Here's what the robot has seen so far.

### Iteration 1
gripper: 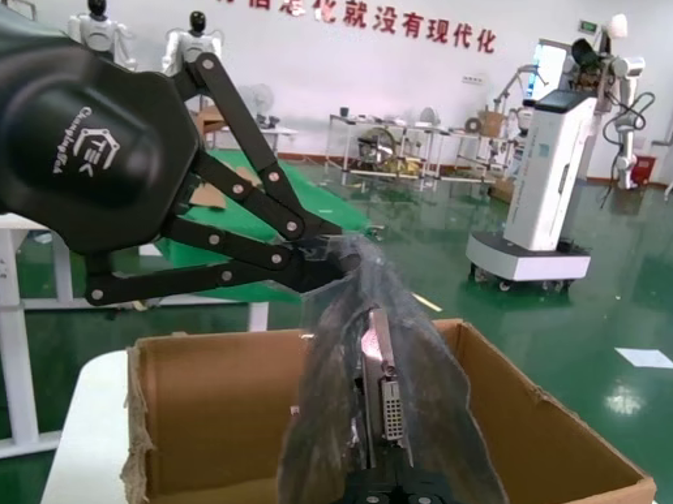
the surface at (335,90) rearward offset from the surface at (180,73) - 5.99 m.
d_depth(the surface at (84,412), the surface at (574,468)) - 0.22 m.

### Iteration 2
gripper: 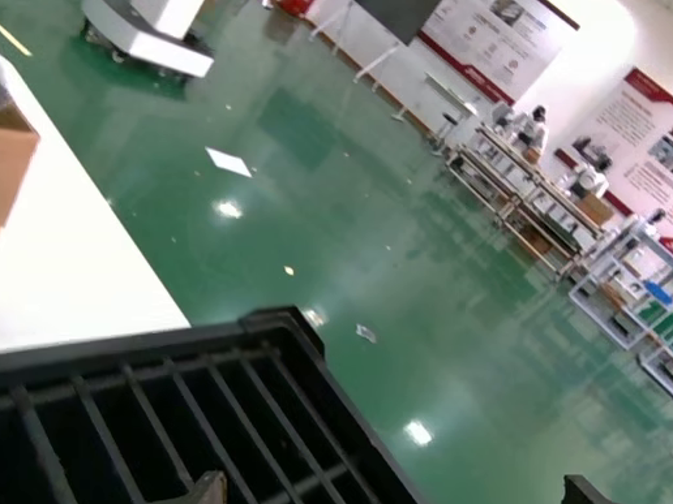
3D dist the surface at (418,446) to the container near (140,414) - 1.83 m.

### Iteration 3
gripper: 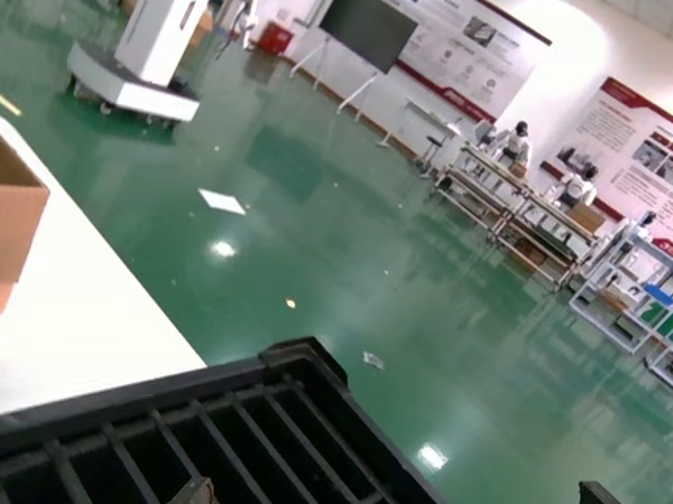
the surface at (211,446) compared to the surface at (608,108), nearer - The surface at (211,446).
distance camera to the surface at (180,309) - 1.94 m.
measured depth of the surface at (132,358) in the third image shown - 0.61 m.
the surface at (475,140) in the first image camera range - 6.46 m.
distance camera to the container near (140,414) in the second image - 0.39 m.
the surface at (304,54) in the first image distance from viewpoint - 6.00 m.
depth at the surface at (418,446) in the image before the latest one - 2.02 m.
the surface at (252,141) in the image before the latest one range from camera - 3.45 m.
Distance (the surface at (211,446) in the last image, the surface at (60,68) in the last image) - 3.56 m.
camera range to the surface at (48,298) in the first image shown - 2.34 m.
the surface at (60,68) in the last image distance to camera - 3.31 m.
